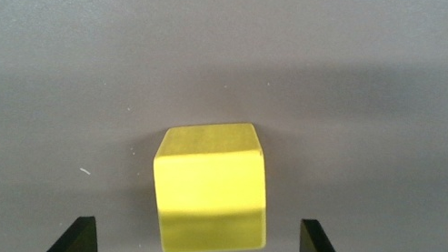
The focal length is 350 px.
Straight-line range from the fingertips to the yellow block: 3.1 cm.
